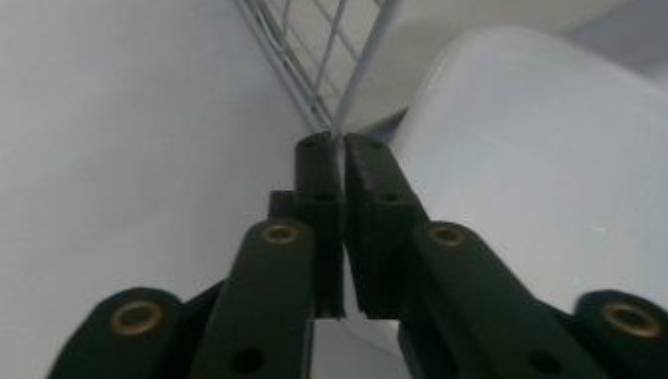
Operator: The white container at (x=573, y=171) closer than 320 millimetres to the lens? Return a boolean.
Robot: true
Operator: Does the spot at pixel (x=127, y=80) lie beyond 400 millimetres of the camera? Return a boolean.
Robot: false
Operator: How far away does the spot at pixel (x=268, y=14) sit from the point where this was shot, in millimetres?
Robot: about 186 millimetres
Operator: Estimate the camera's range to the spot at pixel (x=629, y=20). In millimetres, please.
Robot: about 228 millimetres
Operator: Which is farther out, the spot at pixel (x=657, y=147) or the spot at pixel (x=236, y=116)?
Robot: the spot at pixel (x=236, y=116)
